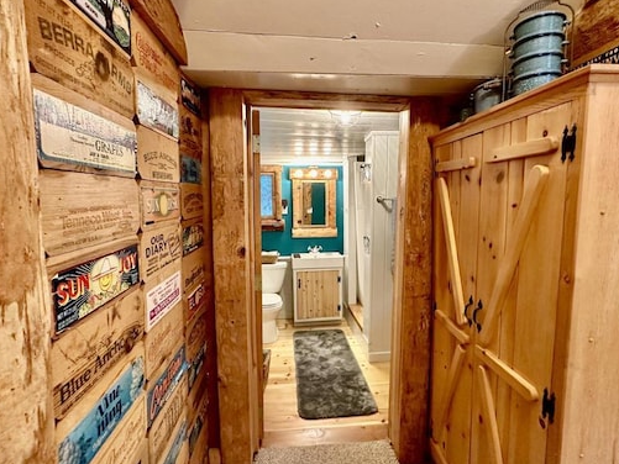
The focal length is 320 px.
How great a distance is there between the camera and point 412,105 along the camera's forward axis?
1.68 metres

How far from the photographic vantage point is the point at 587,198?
2.60 feet

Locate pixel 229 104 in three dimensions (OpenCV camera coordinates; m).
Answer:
(-0.40, -0.64, 1.60)

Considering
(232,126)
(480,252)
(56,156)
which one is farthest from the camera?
(232,126)

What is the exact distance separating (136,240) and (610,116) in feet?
4.36

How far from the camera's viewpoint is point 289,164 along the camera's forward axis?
4342 mm

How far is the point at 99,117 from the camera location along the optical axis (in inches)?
30.3

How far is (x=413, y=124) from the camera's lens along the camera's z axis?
66.4 inches

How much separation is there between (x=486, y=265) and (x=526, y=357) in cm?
35

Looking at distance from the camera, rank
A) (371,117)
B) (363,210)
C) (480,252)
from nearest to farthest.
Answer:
(480,252) < (371,117) < (363,210)

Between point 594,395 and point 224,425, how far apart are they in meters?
1.66

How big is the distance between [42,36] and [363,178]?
3236 mm

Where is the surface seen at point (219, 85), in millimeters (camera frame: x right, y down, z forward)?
(-437, -718, 1563)

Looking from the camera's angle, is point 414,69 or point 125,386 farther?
point 414,69

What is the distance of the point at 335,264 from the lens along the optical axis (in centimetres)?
405

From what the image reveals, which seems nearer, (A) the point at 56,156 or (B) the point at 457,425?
(A) the point at 56,156

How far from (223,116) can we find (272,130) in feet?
4.31

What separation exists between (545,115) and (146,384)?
4.79 feet

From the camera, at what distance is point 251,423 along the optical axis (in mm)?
1839

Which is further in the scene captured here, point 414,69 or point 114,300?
point 414,69

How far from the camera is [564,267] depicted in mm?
855

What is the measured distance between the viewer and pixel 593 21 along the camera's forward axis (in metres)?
1.14

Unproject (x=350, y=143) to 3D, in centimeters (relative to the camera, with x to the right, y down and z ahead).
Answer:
(46, -99, 350)
